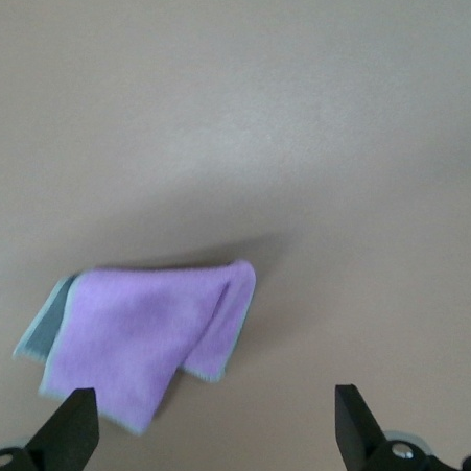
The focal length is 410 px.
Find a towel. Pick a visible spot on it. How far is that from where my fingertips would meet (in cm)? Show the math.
Where the fingertips would meet: at (218, 392), depth ≈ 16.4 cm
Towel: at (113, 331), depth ≈ 34.4 cm
Forward = object depth - fingertip depth = 34.4 - 16.4 = 18.0 cm
Right of the fingertips ≈ -10.2 cm
Down from the fingertips ≈ 1.4 cm
Total distance = sqrt(forward^2 + right^2 + down^2) = sqrt(18.0^2 + (-10.2)^2 + 1.4^2) = 20.7 cm
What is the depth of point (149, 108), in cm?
32.4
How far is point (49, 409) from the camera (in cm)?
35.5
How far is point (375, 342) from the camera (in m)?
0.363
